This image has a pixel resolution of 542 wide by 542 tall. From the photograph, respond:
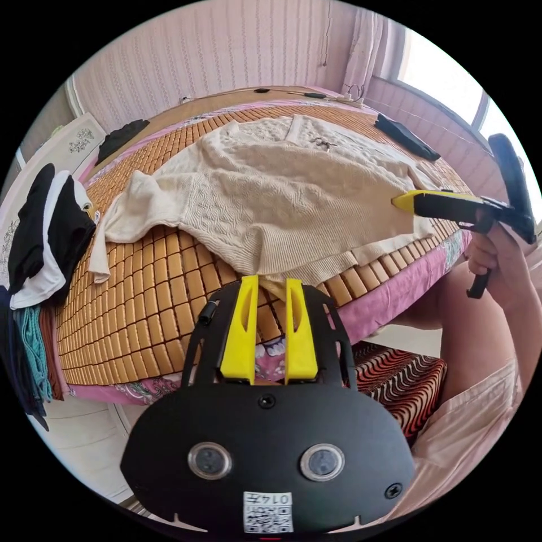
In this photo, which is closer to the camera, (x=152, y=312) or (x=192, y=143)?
(x=152, y=312)

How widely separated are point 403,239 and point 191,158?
21.42 inches

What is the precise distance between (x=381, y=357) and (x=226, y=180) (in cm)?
54.9

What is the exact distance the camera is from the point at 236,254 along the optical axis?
22.1cm

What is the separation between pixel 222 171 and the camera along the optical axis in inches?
10.95

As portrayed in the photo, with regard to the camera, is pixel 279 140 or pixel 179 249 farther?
pixel 279 140

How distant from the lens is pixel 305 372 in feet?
0.203

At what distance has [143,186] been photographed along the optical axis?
0.243 m

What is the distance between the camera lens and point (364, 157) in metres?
0.320

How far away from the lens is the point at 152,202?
24.2cm

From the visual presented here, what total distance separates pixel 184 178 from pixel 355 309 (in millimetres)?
420

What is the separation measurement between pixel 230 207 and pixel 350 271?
0.728 ft

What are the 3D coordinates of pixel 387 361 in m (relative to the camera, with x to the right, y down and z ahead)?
(0.280, 0.208, 0.300)

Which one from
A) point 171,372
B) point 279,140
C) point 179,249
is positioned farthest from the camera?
point 279,140

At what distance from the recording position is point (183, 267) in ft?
0.755

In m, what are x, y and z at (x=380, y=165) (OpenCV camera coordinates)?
(0.289, -0.304, 0.310)

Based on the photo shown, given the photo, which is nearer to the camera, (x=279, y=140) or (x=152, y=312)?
(x=152, y=312)

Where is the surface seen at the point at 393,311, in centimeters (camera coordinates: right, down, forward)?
(21.2, 6.1, 23.3)

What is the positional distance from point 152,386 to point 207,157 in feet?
1.619

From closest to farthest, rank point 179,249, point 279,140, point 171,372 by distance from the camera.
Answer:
point 171,372
point 179,249
point 279,140

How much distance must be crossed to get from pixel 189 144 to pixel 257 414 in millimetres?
665

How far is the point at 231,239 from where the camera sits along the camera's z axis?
23.2 centimetres

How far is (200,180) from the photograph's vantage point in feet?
0.909
